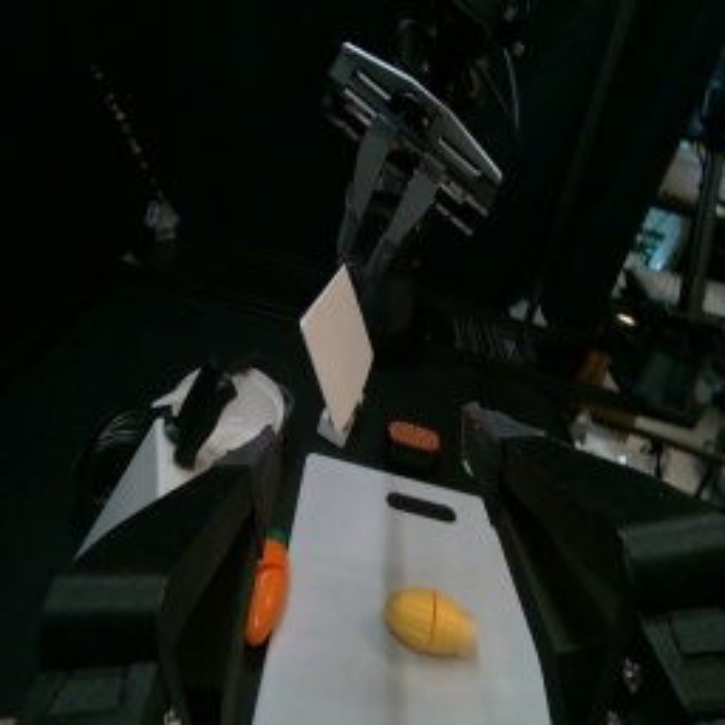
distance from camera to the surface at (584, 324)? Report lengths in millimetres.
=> About 899 millimetres.
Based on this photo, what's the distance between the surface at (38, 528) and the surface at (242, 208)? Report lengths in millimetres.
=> About 551 millimetres.
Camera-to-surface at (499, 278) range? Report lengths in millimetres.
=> About 881 millimetres.
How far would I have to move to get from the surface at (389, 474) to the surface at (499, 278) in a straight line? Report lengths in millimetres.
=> About 486 millimetres.
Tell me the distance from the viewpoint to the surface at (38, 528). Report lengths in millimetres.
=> About 391 millimetres.
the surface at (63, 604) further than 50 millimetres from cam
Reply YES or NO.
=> YES.
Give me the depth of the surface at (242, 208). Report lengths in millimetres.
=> About 828 millimetres.
